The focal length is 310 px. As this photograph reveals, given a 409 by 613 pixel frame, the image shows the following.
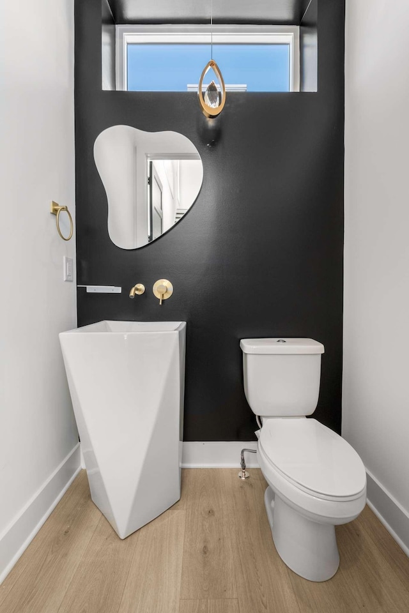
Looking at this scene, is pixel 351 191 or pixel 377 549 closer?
pixel 377 549

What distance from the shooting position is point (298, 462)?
1.06 meters

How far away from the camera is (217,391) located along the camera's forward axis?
5.57ft

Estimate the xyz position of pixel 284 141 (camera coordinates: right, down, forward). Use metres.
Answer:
(0.42, -0.88, 1.66)

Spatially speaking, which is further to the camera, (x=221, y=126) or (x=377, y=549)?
(x=221, y=126)

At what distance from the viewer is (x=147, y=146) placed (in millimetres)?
1660

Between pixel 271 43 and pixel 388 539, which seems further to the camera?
pixel 271 43

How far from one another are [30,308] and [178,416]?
74 centimetres

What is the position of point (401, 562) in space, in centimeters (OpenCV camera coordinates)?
(71, 92, 112)

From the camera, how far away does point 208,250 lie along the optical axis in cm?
167

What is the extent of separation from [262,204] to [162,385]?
1075 mm

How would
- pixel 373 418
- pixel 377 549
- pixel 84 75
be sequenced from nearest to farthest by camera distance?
pixel 377 549 < pixel 373 418 < pixel 84 75

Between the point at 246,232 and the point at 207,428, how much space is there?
3.55ft

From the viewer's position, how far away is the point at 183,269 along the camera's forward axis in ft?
5.48

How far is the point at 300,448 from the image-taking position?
1151 mm

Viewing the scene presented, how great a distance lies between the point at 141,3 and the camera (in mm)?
1697

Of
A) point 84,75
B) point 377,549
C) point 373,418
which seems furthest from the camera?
point 84,75

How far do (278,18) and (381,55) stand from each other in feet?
2.58

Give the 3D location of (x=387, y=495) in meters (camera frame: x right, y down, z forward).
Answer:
(0.76, 0.78, 1.29)

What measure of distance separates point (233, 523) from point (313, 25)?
2.49 meters

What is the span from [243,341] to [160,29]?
1.86m

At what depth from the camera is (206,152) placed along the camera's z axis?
1649 mm

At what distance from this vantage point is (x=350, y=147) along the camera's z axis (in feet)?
5.30
